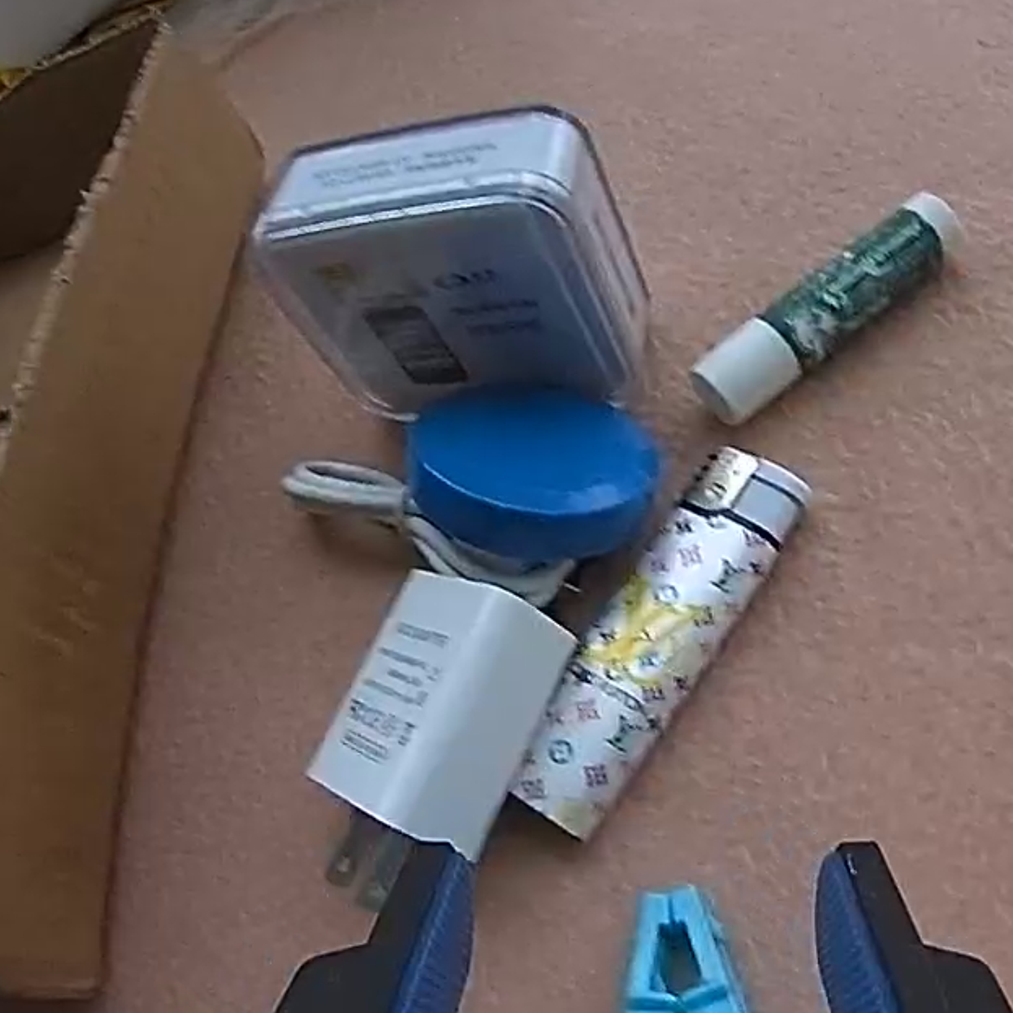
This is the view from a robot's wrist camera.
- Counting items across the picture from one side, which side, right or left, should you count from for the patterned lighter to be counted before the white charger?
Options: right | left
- right
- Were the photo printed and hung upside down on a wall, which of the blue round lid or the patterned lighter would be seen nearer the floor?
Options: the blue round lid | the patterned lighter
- the blue round lid
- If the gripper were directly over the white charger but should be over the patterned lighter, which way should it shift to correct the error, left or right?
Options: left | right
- right
